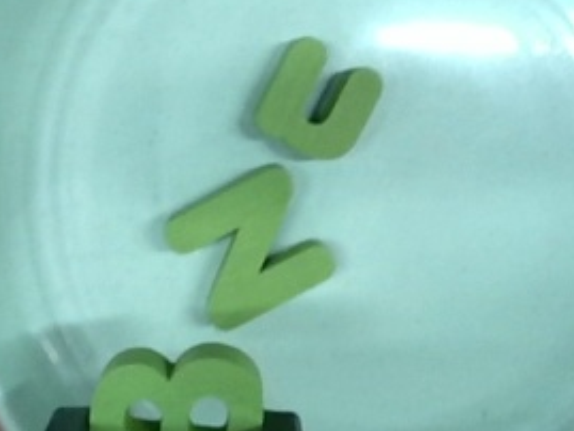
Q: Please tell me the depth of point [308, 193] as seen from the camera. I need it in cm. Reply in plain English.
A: It's 19.6cm away.
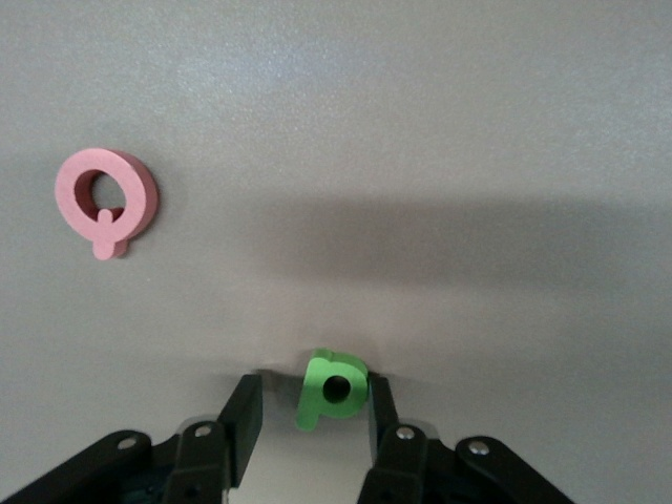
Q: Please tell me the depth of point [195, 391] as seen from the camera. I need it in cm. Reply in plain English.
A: It's 16.4cm away.
